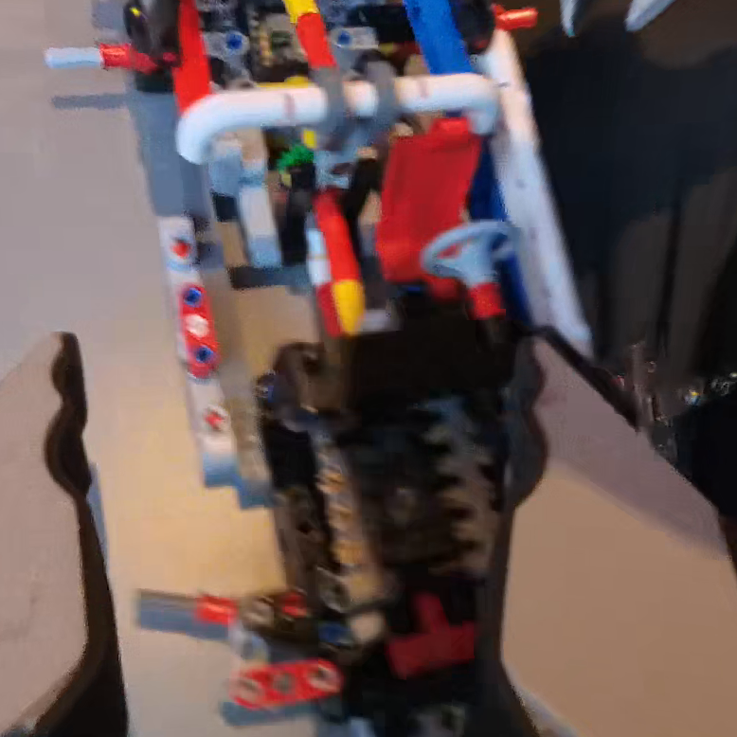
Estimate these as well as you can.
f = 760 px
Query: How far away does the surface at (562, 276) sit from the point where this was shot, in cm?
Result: I'd estimate 18.9 cm.
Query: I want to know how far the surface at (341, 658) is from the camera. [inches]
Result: 6.7 in from the camera.
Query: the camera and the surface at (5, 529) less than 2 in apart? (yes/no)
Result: No.
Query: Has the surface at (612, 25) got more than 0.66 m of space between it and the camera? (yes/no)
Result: No.
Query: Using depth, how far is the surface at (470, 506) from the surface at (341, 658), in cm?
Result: It's about 4.6 cm.
